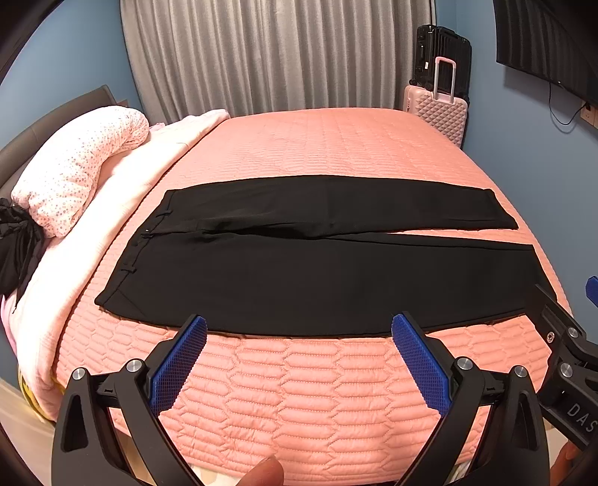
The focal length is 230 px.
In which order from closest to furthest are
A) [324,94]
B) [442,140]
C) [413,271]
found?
[413,271]
[442,140]
[324,94]

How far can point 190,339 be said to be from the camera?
90mm

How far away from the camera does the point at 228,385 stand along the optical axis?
0.239 m

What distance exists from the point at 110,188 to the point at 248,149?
1.739 ft

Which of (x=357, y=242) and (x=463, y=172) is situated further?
(x=463, y=172)

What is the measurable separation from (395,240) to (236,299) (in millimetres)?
274

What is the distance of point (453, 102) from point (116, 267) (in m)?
1.803

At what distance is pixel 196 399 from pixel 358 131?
91.7cm

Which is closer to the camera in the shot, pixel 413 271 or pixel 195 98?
pixel 413 271

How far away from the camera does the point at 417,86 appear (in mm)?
1096

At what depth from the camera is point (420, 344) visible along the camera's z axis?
80 mm

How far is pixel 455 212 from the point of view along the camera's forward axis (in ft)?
1.362

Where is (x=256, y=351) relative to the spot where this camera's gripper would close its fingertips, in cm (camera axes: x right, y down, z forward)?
(-5.4, 9.2, 14.0)

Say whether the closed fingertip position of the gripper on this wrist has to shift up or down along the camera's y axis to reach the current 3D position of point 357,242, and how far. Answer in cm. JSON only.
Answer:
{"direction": "up", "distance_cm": 4.9}

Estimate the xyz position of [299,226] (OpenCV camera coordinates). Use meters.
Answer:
(-0.001, -0.041, 0.397)

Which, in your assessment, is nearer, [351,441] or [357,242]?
[351,441]

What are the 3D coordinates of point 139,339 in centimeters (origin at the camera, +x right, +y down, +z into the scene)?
(-25.0, 13.9, 28.0)

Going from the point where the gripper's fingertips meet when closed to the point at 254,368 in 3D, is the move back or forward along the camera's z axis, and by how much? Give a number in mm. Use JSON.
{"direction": "forward", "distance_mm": 124}

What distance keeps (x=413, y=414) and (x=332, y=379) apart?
0.361ft

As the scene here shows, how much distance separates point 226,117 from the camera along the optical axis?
113.7 cm

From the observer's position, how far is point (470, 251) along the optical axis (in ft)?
1.121

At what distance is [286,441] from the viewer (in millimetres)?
191

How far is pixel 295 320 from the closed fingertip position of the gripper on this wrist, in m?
0.171

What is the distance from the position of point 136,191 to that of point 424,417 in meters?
0.826

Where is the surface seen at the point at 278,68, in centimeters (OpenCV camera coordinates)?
(-14.6, -123.8, 122.3)

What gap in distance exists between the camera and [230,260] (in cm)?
37.0

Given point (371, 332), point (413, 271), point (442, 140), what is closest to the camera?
point (371, 332)
